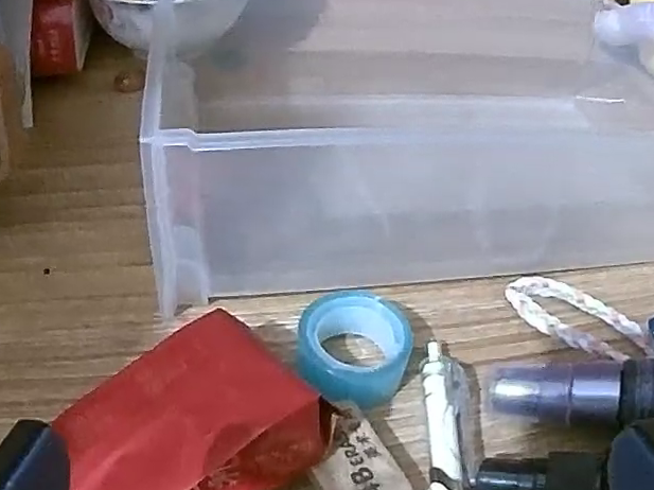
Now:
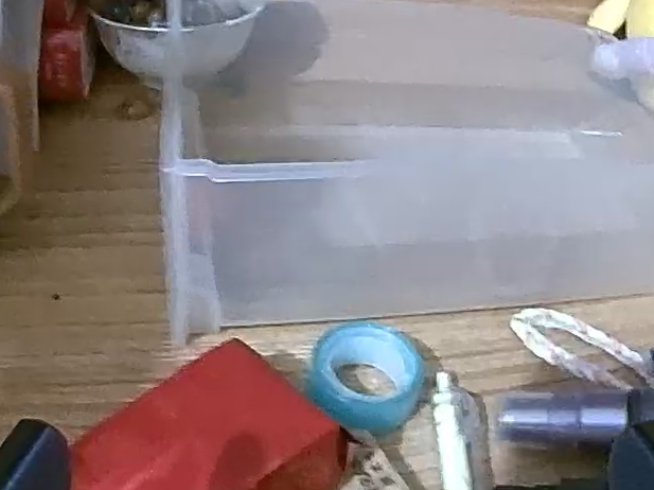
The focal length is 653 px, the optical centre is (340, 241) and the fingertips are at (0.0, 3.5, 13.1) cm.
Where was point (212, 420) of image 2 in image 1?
[194, 393]
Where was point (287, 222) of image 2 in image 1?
[279, 193]
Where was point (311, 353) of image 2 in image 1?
[298, 324]
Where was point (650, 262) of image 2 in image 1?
[651, 231]
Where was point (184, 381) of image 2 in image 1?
[167, 353]
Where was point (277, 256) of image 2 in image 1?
[267, 227]
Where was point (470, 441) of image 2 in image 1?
[459, 413]
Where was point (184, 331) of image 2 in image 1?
[173, 303]
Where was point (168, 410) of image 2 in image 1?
[150, 384]
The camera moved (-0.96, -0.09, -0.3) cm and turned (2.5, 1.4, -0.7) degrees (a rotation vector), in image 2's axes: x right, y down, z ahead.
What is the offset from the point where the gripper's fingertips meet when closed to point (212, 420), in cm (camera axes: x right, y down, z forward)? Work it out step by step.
Match in image 1: (194, 393)
Lens distortion: small
Corrected for the turn = (194, 393) rotated by (-2.5, -1.4, 0.7) degrees = (173, 422)
Disparity in x = 173 - 212 = -39 px
Pixels from centre = 173 - 340 = -167 px
Depth = (focal length · move right - pixels from centre · move ahead) / disparity = (653 · (-0.96) - (-167) · (-0.3)) / (-39) = (-626.88 - 50.1) / (-39) = -676.98 / (-39) = 17.4 cm
Right of the camera ≈ -3.5 cm
Down from the camera ≈ 5.0 cm
Offset = (right, down, depth) - fingertips = (-3.5, 5.0, 17.4) - (0.0, 3.5, 13.1) = (-3.5, 1.5, 4.3) cm
Between the fingers? no
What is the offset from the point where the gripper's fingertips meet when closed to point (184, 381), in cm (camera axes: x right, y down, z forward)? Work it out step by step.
Match in image 1: (167, 353)
Lens distortion: small
Corrected for the turn = (167, 353) rotated by (-2.5, -1.4, 0.7) degrees = (147, 381)
Disparity in x = 147 - 184 = -37 px
Pixels from centre = 147 - 340 = -193 px
Depth = (focal length · move right - pixels from centre · move ahead) / disparity = (653 · (-0.96) - (-193) · (-0.3)) / (-37) = (-626.88 - 57.9) / (-37) = -684.78 / (-37) = 18.5 cm
Right of the camera ≈ -4.6 cm
Down from the camera ≈ 4.1 cm
Offset = (right, down, depth) - fingertips = (-4.6, 4.1, 18.5) - (0.0, 3.5, 13.1) = (-4.6, 0.6, 5.4) cm
Between the fingers? no
